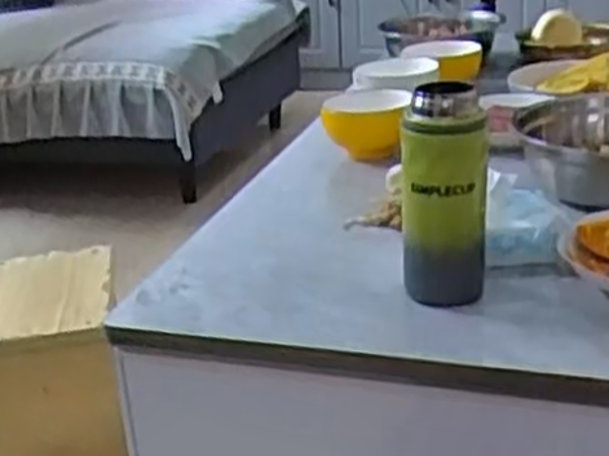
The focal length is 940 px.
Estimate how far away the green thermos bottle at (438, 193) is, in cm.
87.2
